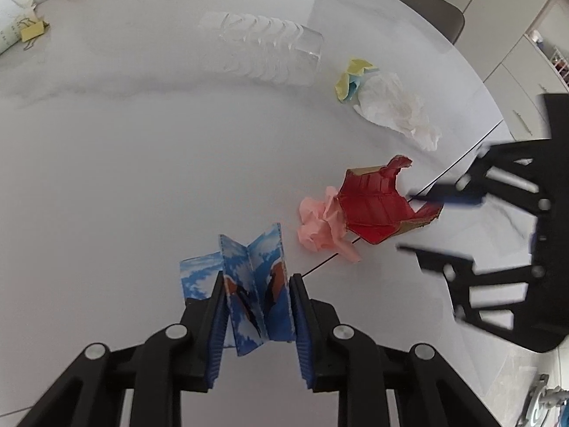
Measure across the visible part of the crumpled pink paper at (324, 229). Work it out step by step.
True span ≈ 3.5 cm
Opposite edges: (298, 239), (345, 223)
Span in the image = √((345 − 298)² + (239 − 223)²) = 50 px
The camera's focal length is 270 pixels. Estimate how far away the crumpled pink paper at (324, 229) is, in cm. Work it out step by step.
Depth = focal length × true span ÷ span in the image = 270 × 3.5 ÷ 50 = 18.9 cm
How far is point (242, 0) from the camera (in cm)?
32.3
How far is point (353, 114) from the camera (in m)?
0.248
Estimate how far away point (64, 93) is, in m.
0.214
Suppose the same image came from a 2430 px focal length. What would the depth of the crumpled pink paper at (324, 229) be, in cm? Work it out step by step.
Depth = focal length × true span ÷ span in the image = 2430 × 3.5 ÷ 50 = 170.1 cm
